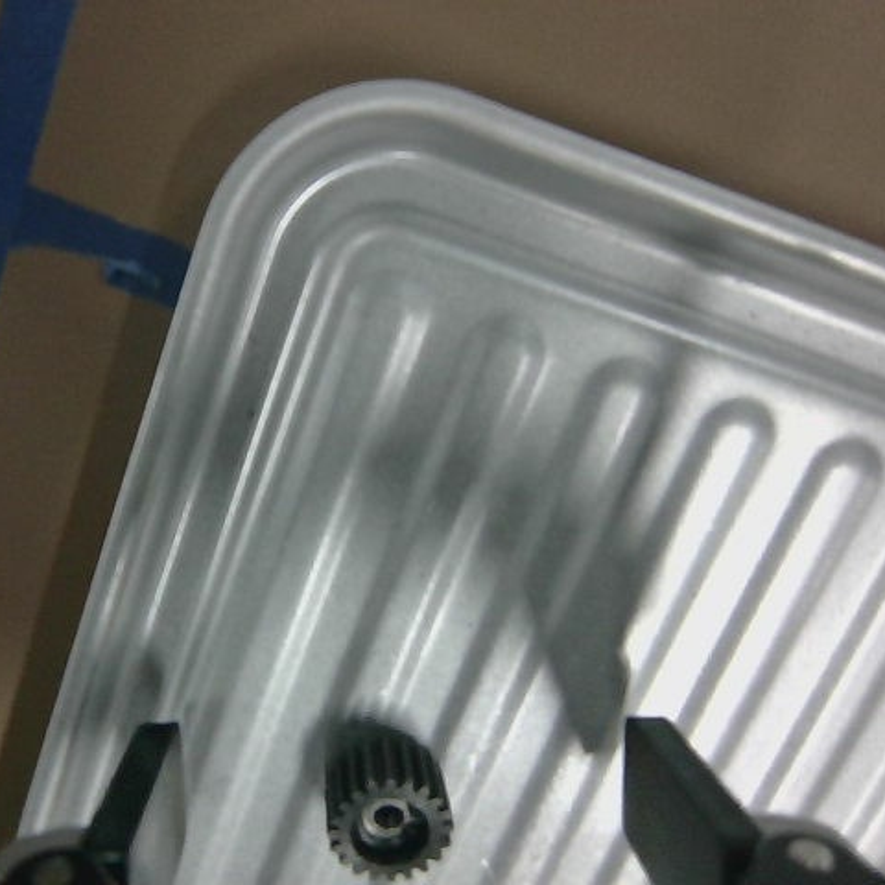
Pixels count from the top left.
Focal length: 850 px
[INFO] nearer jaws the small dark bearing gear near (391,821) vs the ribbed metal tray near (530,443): The small dark bearing gear.
